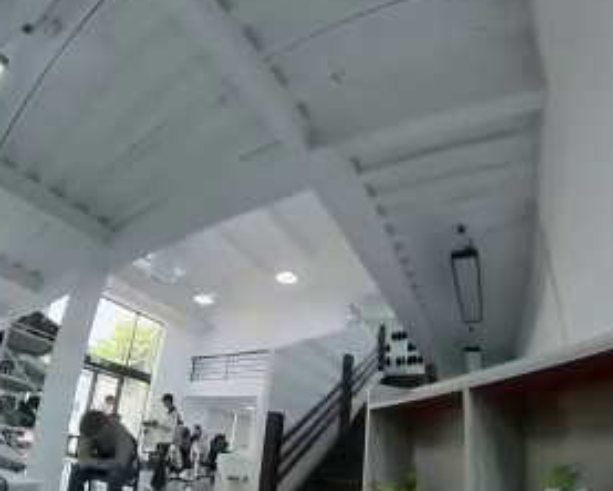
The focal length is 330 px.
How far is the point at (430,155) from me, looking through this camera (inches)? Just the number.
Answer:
82.3
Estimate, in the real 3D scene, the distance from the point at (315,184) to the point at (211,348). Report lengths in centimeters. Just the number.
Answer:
424.3
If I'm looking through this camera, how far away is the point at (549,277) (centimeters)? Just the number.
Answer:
200.5
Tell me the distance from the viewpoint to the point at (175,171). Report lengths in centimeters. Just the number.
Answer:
231.2
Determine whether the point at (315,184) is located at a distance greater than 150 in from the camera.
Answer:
no
